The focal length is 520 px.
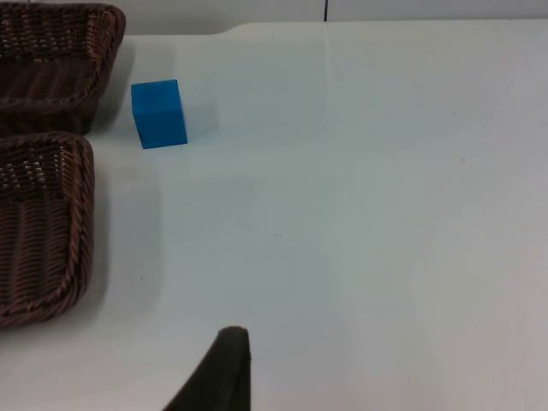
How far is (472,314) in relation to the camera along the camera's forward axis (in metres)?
0.430

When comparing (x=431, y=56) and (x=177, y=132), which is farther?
(x=431, y=56)

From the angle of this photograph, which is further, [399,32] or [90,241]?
[399,32]

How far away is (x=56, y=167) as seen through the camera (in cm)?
48.8

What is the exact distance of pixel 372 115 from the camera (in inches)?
23.44

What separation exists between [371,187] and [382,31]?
0.291m

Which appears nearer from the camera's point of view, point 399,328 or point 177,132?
point 399,328

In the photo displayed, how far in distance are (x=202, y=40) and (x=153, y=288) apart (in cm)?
38.6

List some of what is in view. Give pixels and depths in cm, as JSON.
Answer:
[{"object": "blue cube", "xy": [158, 114], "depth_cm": 53.0}]

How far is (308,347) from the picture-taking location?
413mm

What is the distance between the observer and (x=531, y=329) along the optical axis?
42.0 centimetres

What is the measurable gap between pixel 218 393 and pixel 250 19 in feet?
2.315

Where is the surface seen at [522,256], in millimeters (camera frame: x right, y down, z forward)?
(221, 32, 467)

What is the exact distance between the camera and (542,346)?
41.1cm

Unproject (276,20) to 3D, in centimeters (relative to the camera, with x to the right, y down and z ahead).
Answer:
(0.4, -27.5, 72.0)

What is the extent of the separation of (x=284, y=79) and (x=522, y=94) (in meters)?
0.279

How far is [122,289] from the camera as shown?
45.0 cm

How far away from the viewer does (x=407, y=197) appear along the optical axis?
514 mm
